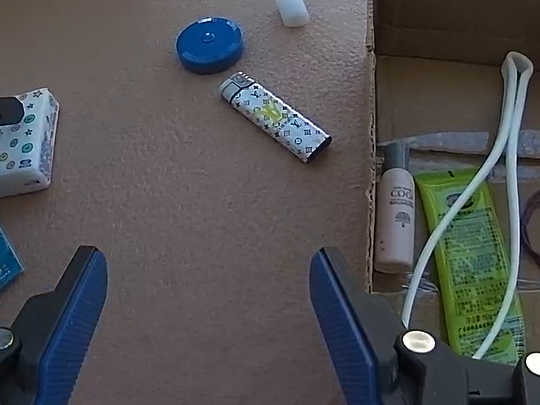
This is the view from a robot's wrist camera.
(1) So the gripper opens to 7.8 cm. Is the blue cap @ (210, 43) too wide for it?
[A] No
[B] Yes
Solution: A
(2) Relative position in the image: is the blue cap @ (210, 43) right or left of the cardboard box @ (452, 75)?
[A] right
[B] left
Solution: B
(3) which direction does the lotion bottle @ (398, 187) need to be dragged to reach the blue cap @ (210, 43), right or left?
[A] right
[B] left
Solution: B
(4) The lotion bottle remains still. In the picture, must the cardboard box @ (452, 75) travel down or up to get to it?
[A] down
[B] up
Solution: A
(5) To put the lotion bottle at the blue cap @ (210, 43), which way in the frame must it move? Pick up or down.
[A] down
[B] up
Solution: B
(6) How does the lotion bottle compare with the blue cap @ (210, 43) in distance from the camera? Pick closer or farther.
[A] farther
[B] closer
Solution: B
